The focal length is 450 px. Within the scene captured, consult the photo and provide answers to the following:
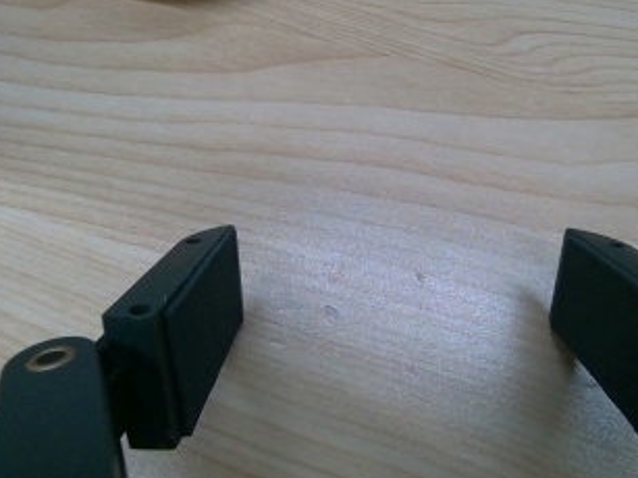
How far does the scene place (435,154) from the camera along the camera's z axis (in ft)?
0.40

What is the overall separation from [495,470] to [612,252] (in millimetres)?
47

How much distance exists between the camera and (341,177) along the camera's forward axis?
0.12 m

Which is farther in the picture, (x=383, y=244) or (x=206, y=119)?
(x=206, y=119)

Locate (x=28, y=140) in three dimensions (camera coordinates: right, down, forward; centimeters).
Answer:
(-8.2, -2.8, 13.6)

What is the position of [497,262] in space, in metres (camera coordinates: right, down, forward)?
(0.043, 0.006, 0.106)

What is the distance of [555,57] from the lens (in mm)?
138

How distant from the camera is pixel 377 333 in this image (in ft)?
0.33

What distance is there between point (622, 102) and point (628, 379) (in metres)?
0.10

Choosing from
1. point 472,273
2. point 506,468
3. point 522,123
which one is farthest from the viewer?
point 522,123

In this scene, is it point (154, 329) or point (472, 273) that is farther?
point (472, 273)

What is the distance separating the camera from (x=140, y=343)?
6.3 centimetres

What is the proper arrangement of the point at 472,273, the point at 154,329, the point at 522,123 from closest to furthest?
the point at 154,329
the point at 472,273
the point at 522,123

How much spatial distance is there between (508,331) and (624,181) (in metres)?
0.06

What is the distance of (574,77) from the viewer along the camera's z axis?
0.13m

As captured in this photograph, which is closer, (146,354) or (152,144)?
(146,354)

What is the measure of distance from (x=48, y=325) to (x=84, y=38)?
100 millimetres

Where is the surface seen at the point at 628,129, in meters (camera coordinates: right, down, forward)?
(0.090, -0.032, 0.122)

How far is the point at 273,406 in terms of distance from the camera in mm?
95

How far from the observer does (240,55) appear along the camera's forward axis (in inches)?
5.79

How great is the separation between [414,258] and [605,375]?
1.89 inches

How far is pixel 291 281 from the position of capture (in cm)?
10.8
